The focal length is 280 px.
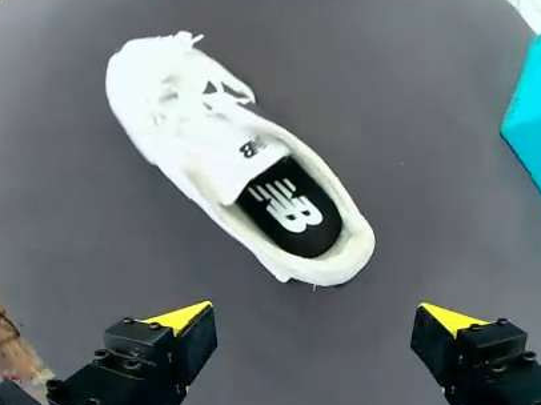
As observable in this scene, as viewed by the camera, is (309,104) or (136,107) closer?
(136,107)

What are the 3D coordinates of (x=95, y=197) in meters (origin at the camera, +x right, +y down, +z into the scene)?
(-0.190, -0.006, 0.260)

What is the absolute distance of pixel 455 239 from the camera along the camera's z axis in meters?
0.266

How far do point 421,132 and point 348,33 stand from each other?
0.143m

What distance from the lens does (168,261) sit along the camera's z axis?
0.259m

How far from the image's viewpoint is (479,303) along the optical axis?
26.3 centimetres

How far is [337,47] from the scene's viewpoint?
0.272 metres

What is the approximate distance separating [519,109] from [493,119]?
42mm

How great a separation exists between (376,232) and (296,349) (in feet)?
0.479

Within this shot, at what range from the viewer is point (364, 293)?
0.262 meters

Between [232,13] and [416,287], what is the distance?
372 millimetres

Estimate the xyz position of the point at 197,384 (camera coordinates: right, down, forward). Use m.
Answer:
(-0.088, 0.196, 0.254)

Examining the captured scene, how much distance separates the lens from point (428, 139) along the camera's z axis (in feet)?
0.884

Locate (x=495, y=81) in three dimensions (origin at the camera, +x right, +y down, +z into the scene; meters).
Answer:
(0.309, -0.178, 0.276)

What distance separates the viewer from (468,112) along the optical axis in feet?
0.893

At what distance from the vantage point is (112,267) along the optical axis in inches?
10.14

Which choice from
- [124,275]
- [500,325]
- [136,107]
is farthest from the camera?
[124,275]

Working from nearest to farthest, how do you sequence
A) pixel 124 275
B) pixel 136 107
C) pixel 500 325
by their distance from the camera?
pixel 500 325, pixel 136 107, pixel 124 275

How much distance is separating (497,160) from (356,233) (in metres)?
0.239

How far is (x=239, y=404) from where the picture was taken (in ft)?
0.833

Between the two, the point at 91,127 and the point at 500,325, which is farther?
the point at 91,127

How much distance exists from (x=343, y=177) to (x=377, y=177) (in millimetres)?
37

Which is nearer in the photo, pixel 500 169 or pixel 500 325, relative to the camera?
pixel 500 325
